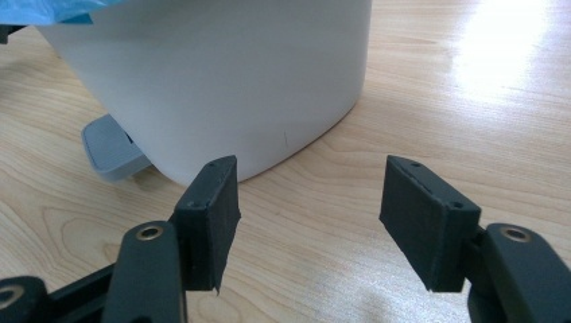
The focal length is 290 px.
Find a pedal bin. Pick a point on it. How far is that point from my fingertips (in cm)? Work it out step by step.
Where the fingertips would meet: pixel (308, 178), depth ≈ 11.2 cm
Pedal bin: pixel (222, 81), depth ≈ 13.8 cm
Forward = object depth - fingertip depth = 13.8 - 11.2 = 2.6 cm
Right of the fingertips ≈ -3.8 cm
Down from the fingertips ≈ -4.4 cm
Total distance = sqrt(forward^2 + right^2 + down^2) = sqrt(2.6^2 + (-3.8)^2 + (-4.4)^2) = 6.4 cm
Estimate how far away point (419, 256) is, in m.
0.079
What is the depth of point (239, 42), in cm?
12.9
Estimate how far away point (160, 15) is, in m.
0.107
